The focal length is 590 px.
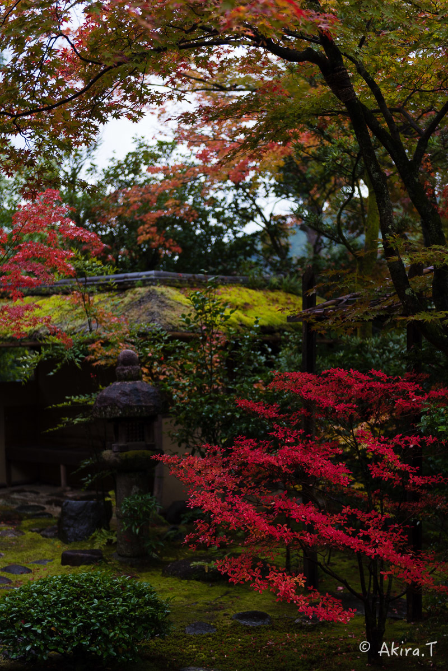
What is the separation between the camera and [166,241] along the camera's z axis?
49.9ft

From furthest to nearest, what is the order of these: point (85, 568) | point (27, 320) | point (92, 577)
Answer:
point (27, 320) > point (85, 568) > point (92, 577)

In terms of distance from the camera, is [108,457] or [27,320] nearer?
[108,457]

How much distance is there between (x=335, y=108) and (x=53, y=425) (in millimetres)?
8876

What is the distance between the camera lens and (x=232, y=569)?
4062 mm

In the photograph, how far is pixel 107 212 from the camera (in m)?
14.8

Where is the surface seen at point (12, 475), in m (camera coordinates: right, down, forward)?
(-4.39, 2.89, 12.13)

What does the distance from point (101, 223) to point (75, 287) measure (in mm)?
6678

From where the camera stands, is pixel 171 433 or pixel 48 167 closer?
pixel 48 167

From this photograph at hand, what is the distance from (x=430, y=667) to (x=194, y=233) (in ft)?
41.8

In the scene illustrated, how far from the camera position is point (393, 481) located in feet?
15.6

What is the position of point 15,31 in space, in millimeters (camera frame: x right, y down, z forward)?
(-1299, -1895, 3648)

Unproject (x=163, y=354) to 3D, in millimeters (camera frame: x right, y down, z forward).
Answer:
(-852, 271, 8219)

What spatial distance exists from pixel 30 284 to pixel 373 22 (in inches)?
204

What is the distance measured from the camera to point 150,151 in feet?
50.2

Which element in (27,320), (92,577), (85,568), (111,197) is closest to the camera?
(92,577)

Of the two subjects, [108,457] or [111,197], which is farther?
[111,197]

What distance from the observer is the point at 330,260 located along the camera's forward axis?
14.6 metres

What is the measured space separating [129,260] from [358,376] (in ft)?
38.4

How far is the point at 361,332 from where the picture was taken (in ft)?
31.3

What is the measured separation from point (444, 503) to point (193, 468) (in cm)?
223

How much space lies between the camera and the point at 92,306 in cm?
843

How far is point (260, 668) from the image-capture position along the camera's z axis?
4.42 metres
